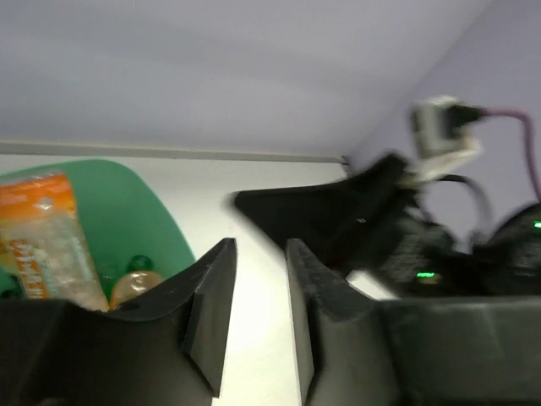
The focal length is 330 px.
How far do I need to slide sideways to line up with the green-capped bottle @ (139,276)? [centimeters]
Left by 14.8 centimeters.
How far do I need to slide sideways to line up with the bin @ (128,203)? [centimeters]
Left by 17.5 centimeters.
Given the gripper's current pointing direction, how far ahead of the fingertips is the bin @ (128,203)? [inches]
7.2 inches.
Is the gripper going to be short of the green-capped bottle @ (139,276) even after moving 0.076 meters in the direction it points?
Yep.
